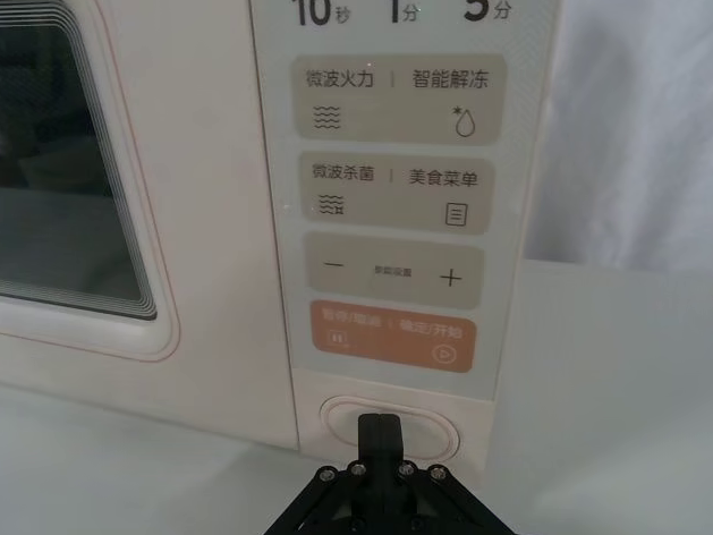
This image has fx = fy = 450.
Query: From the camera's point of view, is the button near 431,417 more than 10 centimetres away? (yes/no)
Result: Yes.
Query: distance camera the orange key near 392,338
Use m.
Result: Approx. 0.160 metres.
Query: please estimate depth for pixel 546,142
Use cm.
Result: Approx. 42.8 centimetres.
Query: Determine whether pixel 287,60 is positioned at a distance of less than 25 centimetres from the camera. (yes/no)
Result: Yes.
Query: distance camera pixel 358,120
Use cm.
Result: Approx. 12.7 centimetres.
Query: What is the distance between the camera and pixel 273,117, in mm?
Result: Approx. 134 millimetres.
